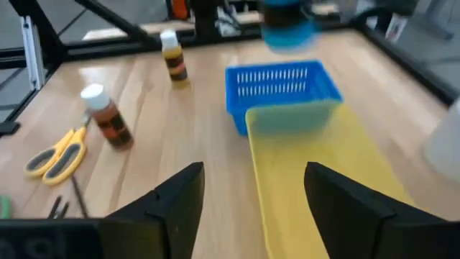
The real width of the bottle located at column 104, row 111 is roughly 1.2 in.
